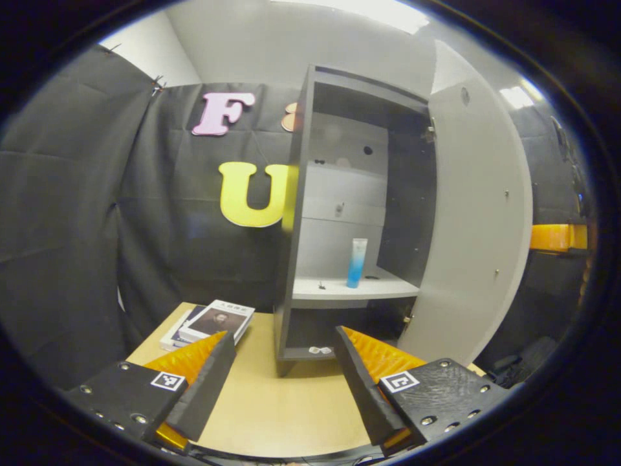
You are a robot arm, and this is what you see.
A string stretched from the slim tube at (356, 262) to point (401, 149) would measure 495 mm.
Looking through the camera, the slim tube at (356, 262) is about 502 mm away.
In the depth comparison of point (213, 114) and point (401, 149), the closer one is point (401, 149).
